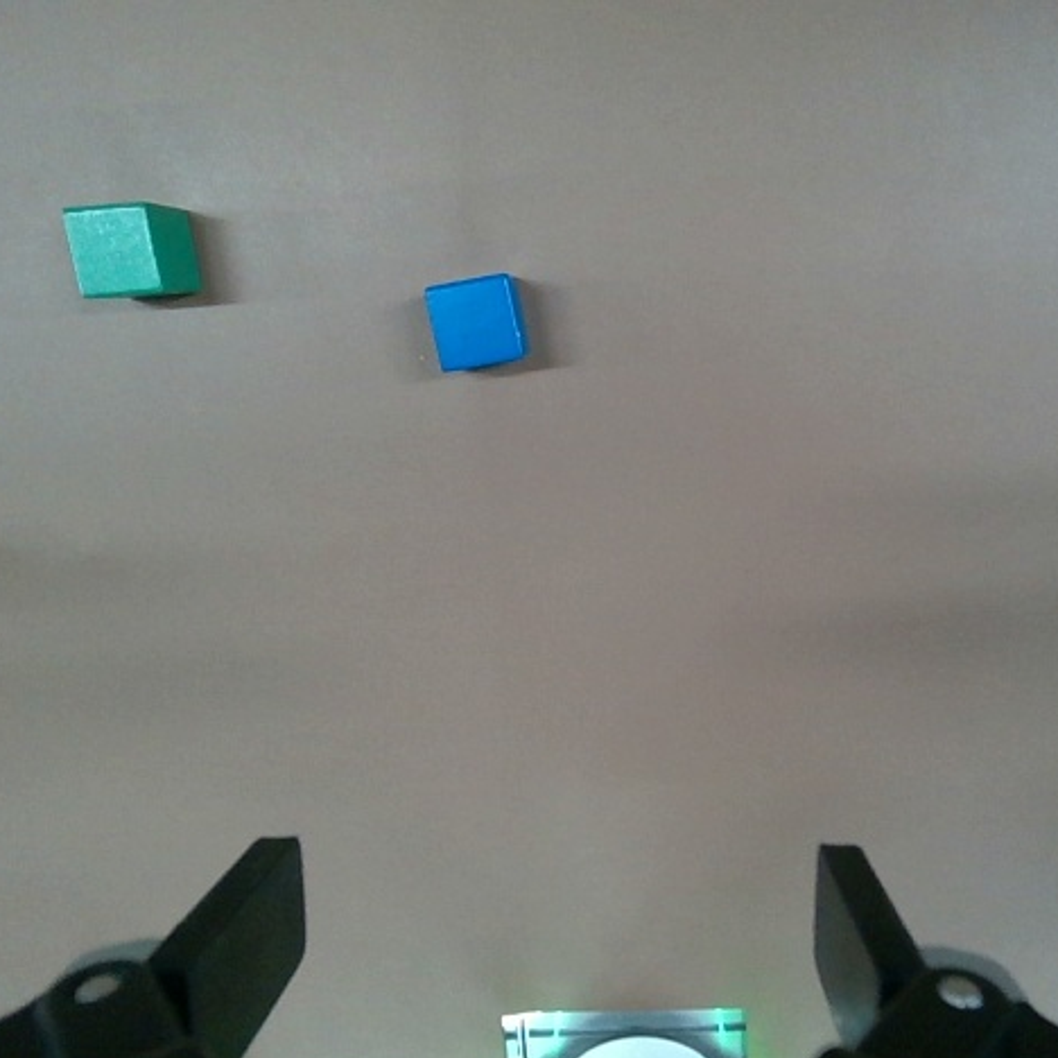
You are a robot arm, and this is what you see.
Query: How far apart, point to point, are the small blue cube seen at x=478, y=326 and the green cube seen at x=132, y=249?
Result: 19.8 cm
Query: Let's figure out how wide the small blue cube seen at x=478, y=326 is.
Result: 5.1 cm
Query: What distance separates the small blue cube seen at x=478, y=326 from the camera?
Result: 50.8 cm
